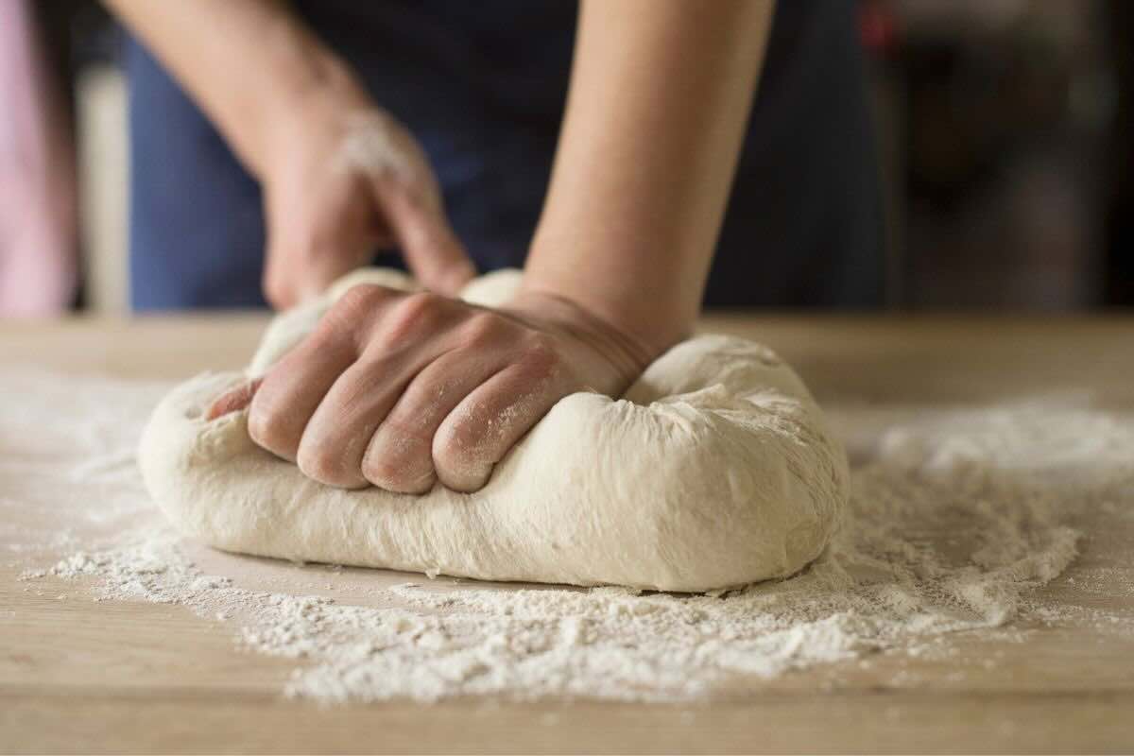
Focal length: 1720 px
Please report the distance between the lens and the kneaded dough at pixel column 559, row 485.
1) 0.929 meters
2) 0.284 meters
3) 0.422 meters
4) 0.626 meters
4)
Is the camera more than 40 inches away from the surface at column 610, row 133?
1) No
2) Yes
1)
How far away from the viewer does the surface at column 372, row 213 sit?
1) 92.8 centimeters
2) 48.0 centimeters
1)
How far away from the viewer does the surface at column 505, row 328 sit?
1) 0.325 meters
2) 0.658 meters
2)
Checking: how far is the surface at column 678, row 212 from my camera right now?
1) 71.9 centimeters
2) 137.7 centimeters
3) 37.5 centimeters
1)
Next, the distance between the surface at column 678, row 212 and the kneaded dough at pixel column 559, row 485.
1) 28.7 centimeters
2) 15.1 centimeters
2)
